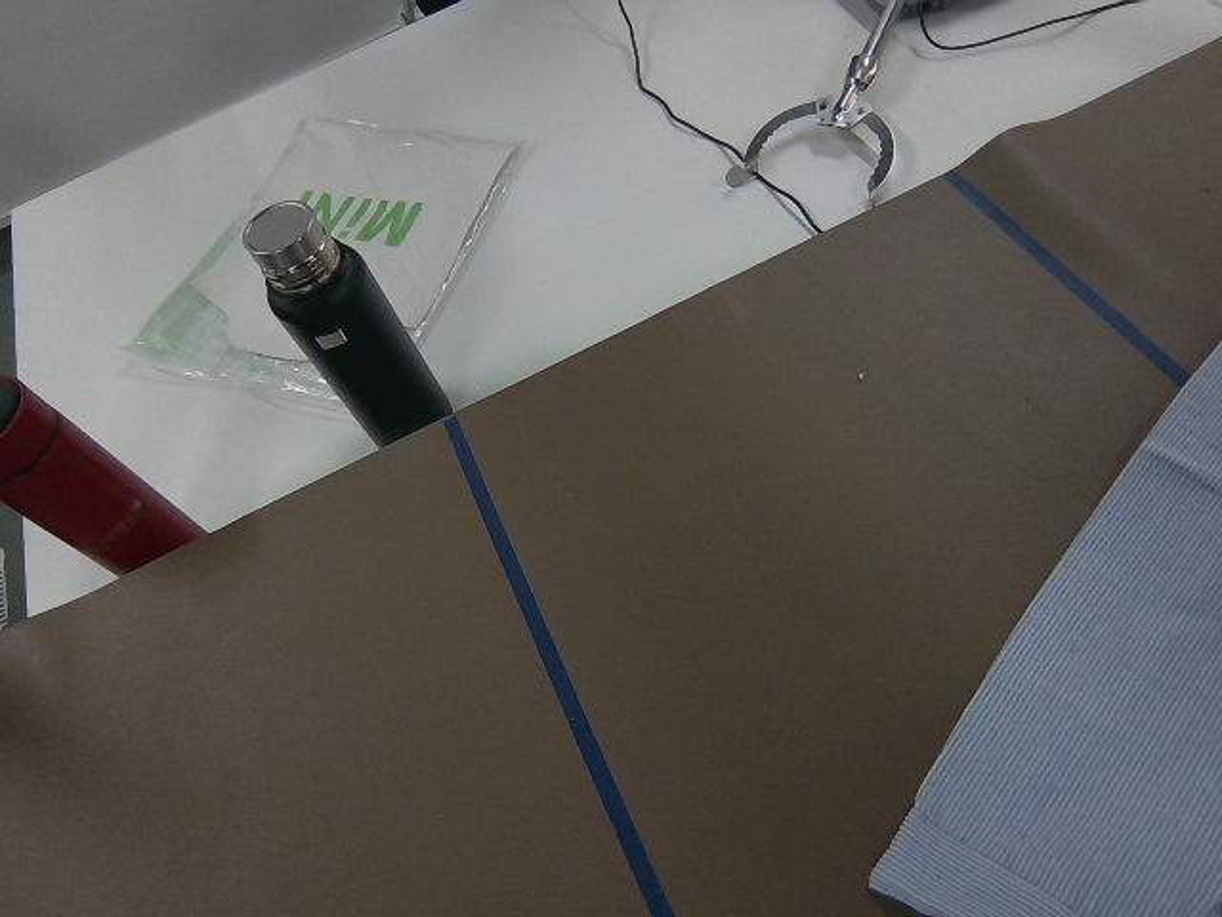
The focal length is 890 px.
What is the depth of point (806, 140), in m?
0.845
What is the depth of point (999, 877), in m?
0.400
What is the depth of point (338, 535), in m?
0.584
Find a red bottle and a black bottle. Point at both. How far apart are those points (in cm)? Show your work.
Red bottle: at (62, 478), depth ≈ 56.3 cm
Black bottle: at (325, 295), depth ≈ 57.7 cm
Offset across the image ≈ 20.2 cm
Depth offset = 57.7 − 56.3 = 1.4 cm
Distance = √(offset across the image² + depth offset²) = √(20.2² + 1.4²) = 20.2 cm
